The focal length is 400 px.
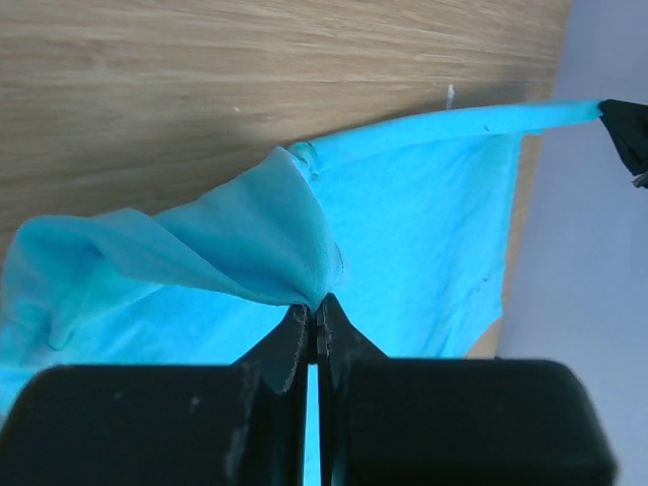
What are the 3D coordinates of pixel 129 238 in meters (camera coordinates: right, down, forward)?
(-0.076, -0.003, 0.154)

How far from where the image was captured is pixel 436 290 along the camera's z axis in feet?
1.56

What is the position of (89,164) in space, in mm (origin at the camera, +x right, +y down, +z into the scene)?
(-106, -36, 178)

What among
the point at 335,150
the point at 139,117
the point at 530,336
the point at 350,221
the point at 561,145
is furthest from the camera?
the point at 530,336

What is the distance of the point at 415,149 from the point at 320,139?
12.1 cm

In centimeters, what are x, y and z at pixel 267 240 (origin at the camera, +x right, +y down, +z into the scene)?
(-2.2, -0.2, 15.6)

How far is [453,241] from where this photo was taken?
0.47 m

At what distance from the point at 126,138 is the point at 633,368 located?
776mm

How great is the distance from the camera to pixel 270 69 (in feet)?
0.76

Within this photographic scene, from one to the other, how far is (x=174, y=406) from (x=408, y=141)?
325 mm

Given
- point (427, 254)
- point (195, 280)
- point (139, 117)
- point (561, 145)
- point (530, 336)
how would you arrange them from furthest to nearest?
point (530, 336), point (561, 145), point (427, 254), point (139, 117), point (195, 280)

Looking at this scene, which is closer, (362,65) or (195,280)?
(195,280)

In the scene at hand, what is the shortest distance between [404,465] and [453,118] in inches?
14.56

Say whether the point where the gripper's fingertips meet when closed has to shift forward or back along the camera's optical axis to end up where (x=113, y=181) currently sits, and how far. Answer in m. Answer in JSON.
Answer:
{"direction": "forward", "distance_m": 0.038}

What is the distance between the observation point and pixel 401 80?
0.32m

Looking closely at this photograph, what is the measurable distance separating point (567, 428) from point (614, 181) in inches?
27.16

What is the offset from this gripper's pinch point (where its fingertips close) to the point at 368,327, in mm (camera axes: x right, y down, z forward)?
(45, 61, 236)

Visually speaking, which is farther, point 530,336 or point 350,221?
point 530,336

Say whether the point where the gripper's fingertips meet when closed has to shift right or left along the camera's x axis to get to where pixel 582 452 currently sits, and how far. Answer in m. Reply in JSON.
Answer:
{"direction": "right", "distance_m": 0.023}

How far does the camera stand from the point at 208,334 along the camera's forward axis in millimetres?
250

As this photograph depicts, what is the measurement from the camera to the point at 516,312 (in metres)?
0.73

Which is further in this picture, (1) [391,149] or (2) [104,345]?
(1) [391,149]

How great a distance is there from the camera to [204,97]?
207 mm

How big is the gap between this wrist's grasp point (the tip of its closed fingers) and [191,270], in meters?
0.05

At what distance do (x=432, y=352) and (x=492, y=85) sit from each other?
1.108ft

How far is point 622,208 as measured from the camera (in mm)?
579

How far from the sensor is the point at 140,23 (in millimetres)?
176
